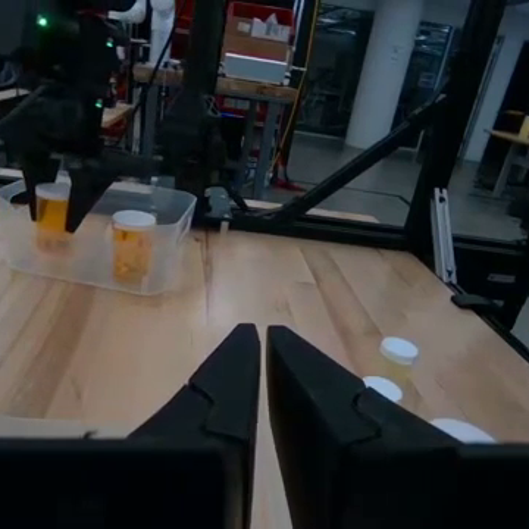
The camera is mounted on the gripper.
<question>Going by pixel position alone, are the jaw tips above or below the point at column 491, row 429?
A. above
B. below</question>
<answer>A</answer>
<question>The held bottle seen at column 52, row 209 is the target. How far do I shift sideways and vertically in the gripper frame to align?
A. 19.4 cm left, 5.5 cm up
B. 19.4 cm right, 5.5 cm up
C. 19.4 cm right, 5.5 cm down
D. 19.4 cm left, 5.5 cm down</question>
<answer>D</answer>
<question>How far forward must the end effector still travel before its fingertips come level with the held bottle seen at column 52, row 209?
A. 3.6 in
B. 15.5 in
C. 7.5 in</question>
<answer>B</answer>
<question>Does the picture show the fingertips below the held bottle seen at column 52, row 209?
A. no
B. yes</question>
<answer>B</answer>
